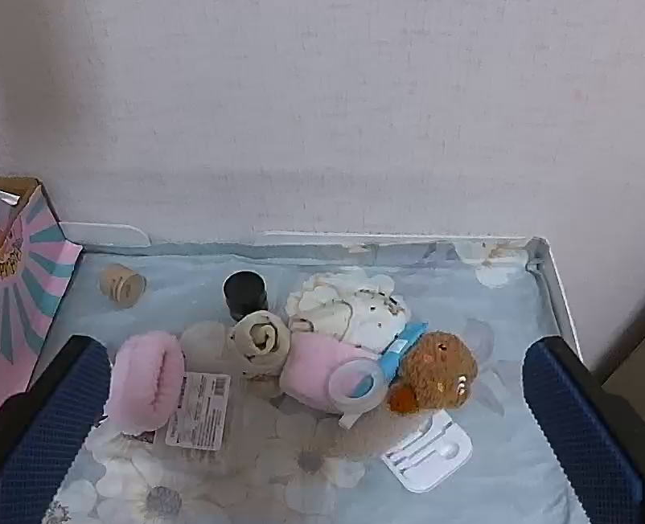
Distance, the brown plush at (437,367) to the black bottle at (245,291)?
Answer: About 16.6cm.
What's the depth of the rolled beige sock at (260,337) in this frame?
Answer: I'd say 40.0cm.
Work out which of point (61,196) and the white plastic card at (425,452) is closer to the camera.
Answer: The white plastic card at (425,452) is the nearer one.
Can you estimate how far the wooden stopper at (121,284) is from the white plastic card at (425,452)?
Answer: Roughly 28.9cm.
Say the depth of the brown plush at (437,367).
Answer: The depth is 36.8cm.
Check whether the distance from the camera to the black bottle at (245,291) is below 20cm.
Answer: no
